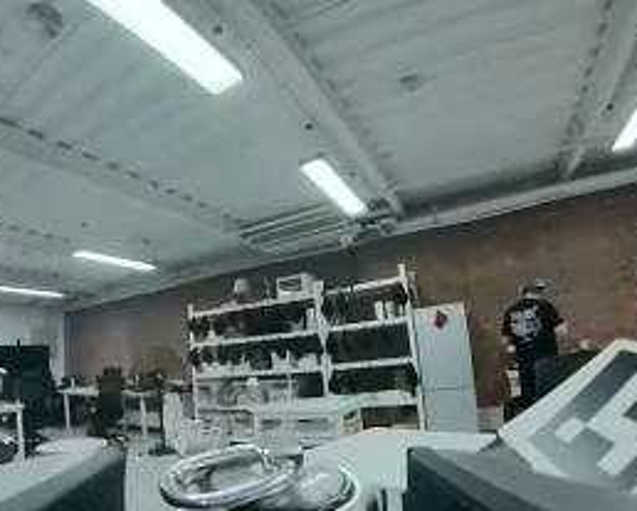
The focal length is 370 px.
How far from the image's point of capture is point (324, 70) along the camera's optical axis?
229.4 cm

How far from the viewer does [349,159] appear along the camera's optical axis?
3511 mm

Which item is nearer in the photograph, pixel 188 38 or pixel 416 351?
pixel 188 38

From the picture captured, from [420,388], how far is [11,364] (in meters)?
5.203

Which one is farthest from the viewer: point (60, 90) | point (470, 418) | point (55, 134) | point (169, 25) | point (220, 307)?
point (220, 307)

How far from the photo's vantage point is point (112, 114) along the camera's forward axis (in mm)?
2281

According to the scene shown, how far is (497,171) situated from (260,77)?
2854 millimetres

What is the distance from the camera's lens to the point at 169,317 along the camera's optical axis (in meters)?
4.688

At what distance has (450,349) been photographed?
3.778 metres

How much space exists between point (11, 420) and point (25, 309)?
1595mm

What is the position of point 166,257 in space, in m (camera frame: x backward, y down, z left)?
(-4.681, 0.022, 2.010)

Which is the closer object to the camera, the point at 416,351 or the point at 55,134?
the point at 55,134

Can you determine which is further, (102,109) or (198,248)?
(198,248)

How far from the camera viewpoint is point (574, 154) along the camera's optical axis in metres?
3.379

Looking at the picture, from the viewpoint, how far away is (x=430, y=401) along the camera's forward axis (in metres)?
3.705

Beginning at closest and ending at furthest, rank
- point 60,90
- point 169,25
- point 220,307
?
point 169,25
point 60,90
point 220,307

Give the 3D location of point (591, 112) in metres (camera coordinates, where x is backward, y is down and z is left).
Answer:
(-2.712, -1.185, -2.275)

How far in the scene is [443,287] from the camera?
164.69 inches

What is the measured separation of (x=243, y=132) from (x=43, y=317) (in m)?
4.193

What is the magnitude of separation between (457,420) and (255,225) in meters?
3.165

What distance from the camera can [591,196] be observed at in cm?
381.7

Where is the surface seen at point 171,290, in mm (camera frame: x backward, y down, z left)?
(-4785, 466, 1989)

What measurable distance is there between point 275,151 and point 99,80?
1.585 metres
